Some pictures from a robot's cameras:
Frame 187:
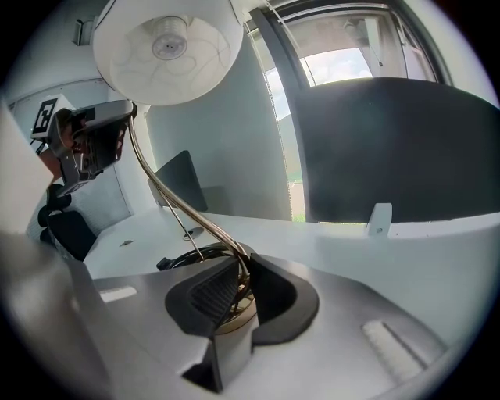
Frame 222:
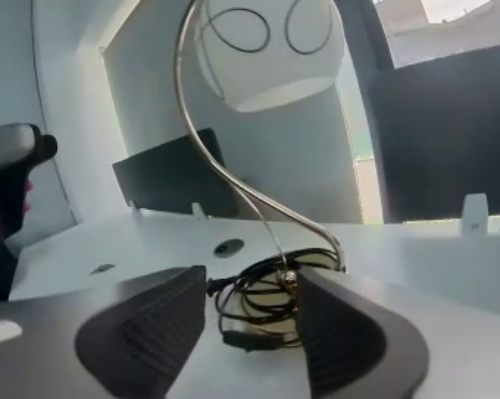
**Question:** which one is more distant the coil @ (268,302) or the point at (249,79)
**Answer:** When the coil @ (268,302) and the point at (249,79) are compared by camera distance, the farther is the coil @ (268,302).

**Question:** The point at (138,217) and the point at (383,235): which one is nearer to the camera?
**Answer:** In the comparison between the point at (138,217) and the point at (383,235), the closer to the camera is the point at (383,235).

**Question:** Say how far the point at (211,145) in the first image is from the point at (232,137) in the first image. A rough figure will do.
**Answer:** The point at (211,145) in the first image and the point at (232,137) in the first image sit about 13 cm from each other.

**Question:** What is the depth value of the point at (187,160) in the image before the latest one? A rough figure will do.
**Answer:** The photo places the point at (187,160) in the image before the latest one at a depth of 36 cm.

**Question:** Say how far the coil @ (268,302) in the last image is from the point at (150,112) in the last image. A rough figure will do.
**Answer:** Going straight from the coil @ (268,302) in the last image to the point at (150,112) in the last image covers 97 cm.

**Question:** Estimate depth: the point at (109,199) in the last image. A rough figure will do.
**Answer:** The point at (109,199) in the last image has a depth from the camera of 120 cm.

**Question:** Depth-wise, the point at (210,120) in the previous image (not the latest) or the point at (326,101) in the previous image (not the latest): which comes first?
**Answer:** Of the two, the point at (210,120) in the previous image (not the latest) and the point at (326,101) in the previous image (not the latest), the one nearest the camera is the point at (326,101) in the previous image (not the latest).

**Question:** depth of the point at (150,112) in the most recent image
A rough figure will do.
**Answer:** From the look of it, the point at (150,112) in the most recent image is 93 cm from the camera.

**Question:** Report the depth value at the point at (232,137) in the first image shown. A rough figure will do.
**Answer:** In camera coordinates, the point at (232,137) in the first image shown has a depth of 45 cm.

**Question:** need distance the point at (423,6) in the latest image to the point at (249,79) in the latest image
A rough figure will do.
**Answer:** The Euclidean distance from the point at (423,6) in the latest image to the point at (249,79) in the latest image measures 68 cm.

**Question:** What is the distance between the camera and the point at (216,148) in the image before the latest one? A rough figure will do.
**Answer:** The point at (216,148) in the image before the latest one appears at a camera distance of 52 cm.

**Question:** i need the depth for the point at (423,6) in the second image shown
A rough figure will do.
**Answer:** The estimated depth of the point at (423,6) in the second image shown from the camera is 37 cm.

